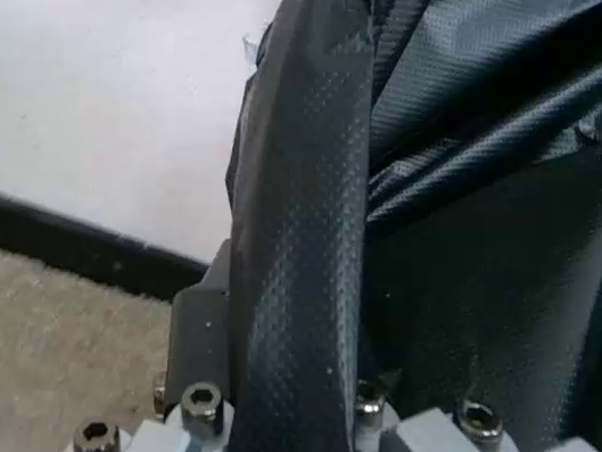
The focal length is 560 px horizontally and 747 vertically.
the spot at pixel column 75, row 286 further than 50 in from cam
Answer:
No.
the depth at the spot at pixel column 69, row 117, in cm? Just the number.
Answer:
48.2
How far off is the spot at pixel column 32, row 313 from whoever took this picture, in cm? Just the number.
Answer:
53.1
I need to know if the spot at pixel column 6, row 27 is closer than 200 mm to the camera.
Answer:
No.
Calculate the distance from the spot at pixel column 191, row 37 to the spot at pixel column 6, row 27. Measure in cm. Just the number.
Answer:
15.7
